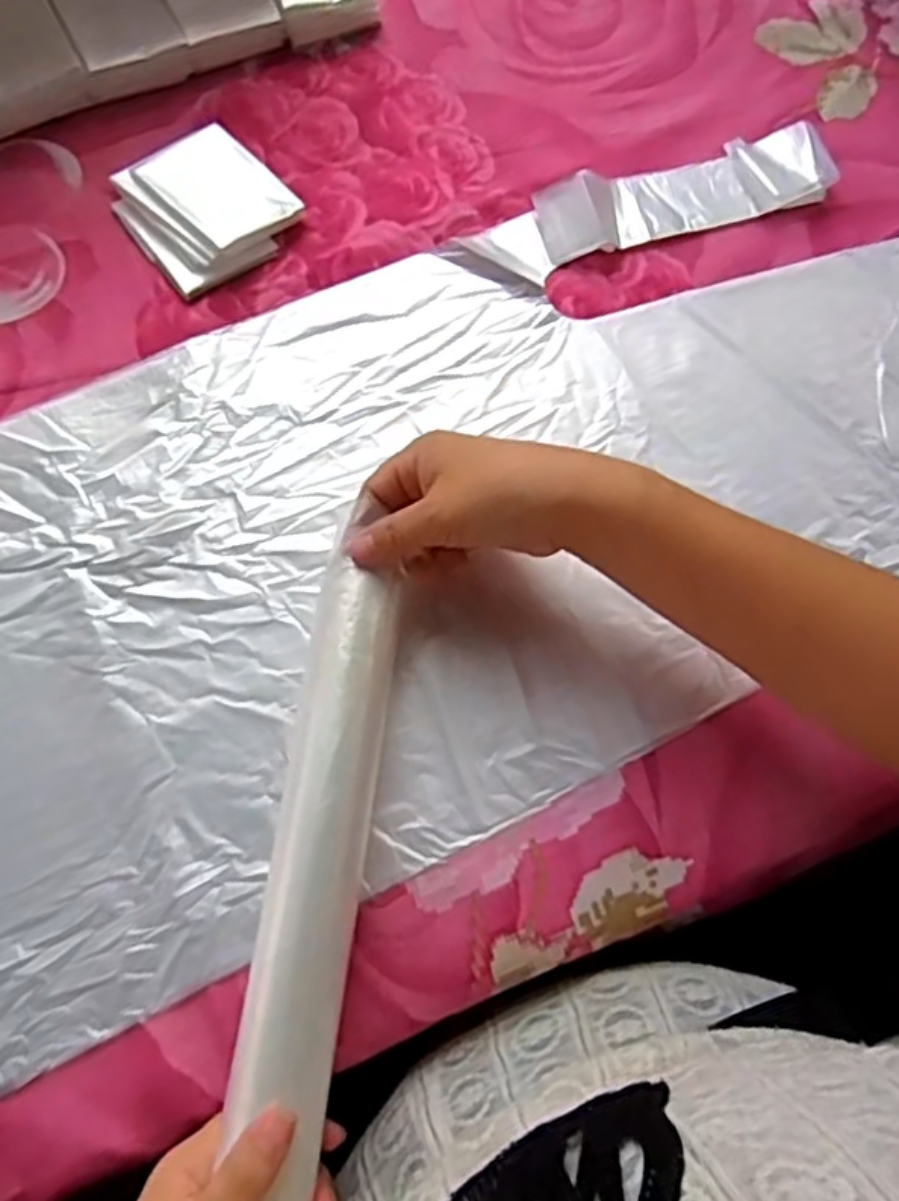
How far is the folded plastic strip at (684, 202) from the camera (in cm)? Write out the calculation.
Edges: (537, 229), (833, 161)
Actual size ~ 18.4 cm
Size in pixels = sqrt((833 - 537)**2 + (229 - 161)**2) = 304 px
Focal length ~ 880 px
Depth = focal length * actual size / size in pixels = 880 * 18.4 / 304 = 53.3 cm
